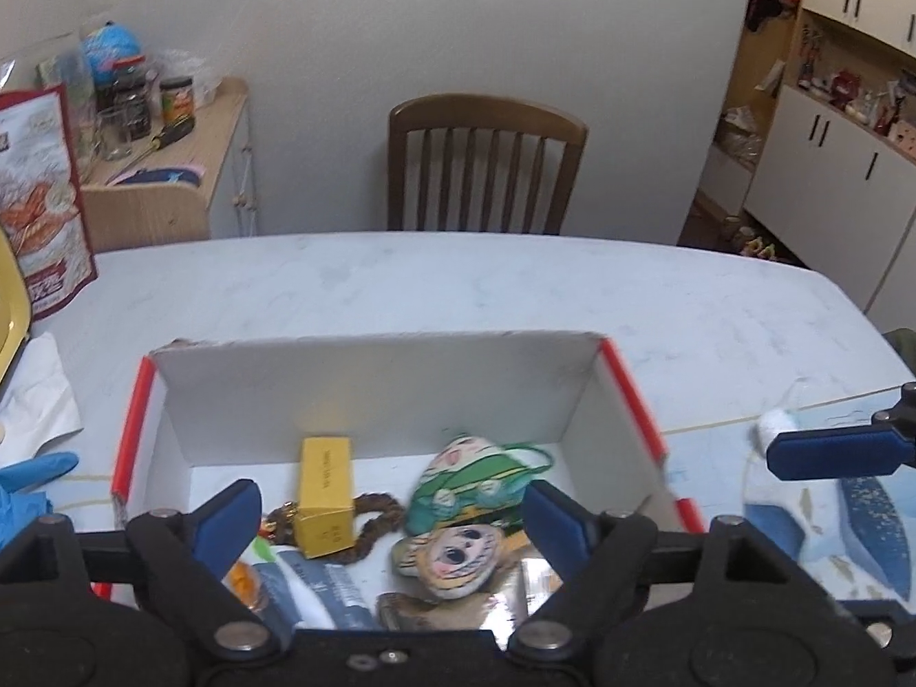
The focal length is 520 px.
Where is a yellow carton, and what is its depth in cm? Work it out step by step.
Location: (323, 522)
Opposite edges: (298, 498), (351, 495)
Span in the image = sqrt((351 - 298)^2 + (498 - 495)^2) = 53 px
Actual span: about 3.0 cm
Depth = focal length * actual span / span in the image = 520 * 3.0 / 53 = 29.4 cm
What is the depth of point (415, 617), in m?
0.25
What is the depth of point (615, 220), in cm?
134.5
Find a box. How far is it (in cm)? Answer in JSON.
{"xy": [217, 416], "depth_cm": 30.6}
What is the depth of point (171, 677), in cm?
4.7
